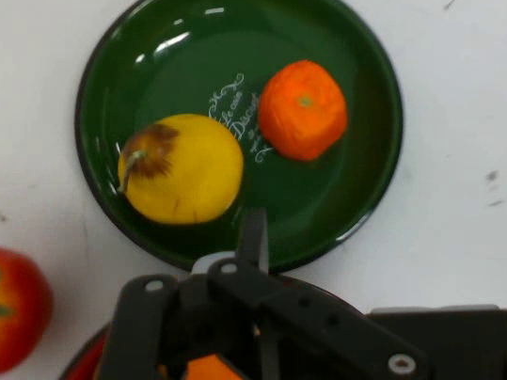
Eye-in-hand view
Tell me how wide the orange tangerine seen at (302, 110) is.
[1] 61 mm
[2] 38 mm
1
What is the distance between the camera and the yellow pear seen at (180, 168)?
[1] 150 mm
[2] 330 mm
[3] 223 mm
2
